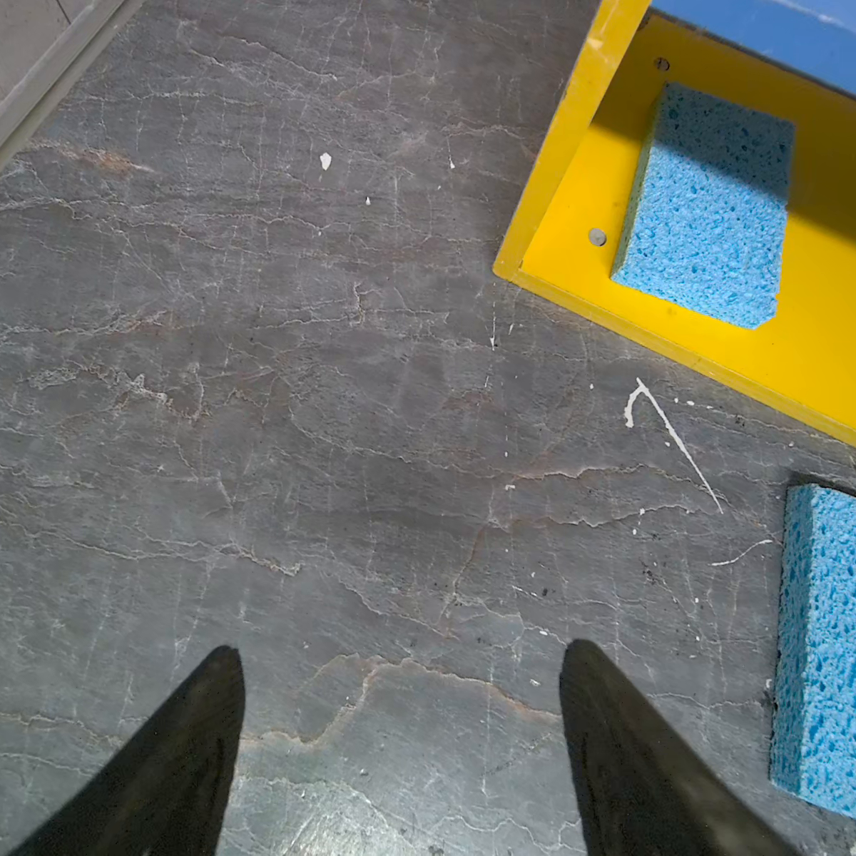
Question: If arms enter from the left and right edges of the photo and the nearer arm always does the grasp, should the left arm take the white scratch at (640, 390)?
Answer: no

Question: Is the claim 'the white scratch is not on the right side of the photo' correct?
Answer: no

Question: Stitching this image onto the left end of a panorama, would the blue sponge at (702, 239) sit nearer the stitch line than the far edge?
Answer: yes

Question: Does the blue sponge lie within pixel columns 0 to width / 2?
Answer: no

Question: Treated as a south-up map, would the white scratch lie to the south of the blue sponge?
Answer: no

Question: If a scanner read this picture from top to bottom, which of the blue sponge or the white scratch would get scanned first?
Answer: the blue sponge

